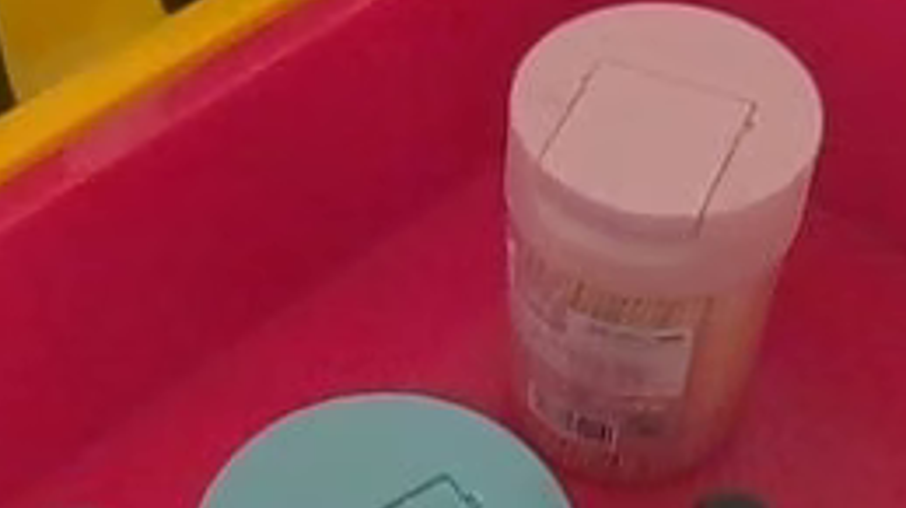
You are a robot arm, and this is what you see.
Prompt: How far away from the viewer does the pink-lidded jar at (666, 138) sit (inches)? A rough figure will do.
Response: 8

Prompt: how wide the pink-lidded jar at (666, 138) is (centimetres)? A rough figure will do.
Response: 4

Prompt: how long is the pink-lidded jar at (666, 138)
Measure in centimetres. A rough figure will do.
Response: 9

